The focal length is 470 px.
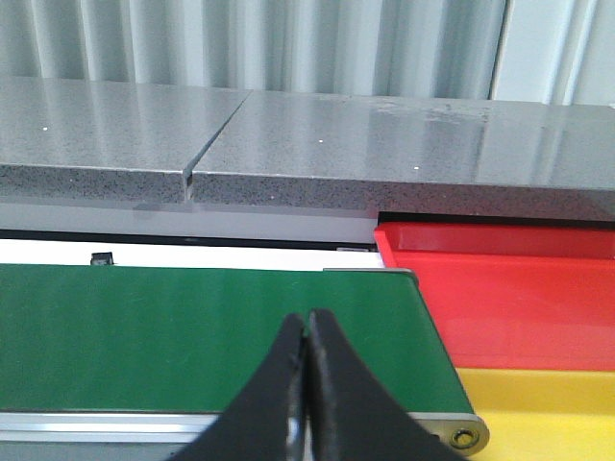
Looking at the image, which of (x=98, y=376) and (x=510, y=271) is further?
(x=510, y=271)

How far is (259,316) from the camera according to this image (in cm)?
33.0

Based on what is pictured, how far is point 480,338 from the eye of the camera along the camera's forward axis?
1.385 ft

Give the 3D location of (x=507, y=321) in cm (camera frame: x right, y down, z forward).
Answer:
(19.1, 9.6, 44.8)

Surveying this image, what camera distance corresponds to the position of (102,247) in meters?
0.56

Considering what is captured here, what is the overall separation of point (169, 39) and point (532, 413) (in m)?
1.05

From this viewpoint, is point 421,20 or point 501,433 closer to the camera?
point 501,433

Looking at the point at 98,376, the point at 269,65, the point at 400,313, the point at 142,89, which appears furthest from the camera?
the point at 269,65

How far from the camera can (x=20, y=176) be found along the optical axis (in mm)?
530

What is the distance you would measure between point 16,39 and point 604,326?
1.24 metres

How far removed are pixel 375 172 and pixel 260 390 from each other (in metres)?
0.49

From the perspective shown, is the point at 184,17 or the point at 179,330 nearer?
the point at 179,330

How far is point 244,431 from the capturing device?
2.64 inches

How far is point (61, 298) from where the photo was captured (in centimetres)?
34.0

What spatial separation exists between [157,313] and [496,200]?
38.9cm

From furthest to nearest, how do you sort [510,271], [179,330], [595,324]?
[510,271]
[595,324]
[179,330]

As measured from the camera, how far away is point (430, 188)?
0.53 metres

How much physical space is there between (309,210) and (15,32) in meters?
0.93

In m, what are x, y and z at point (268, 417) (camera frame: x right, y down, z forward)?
(-0.005, 0.029, 0.071)

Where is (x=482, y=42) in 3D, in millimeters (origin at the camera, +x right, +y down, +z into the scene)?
(397, -393, 1061)

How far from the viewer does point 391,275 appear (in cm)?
38.6

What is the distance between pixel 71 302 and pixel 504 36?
1.04 metres

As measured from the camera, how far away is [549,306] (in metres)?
0.47
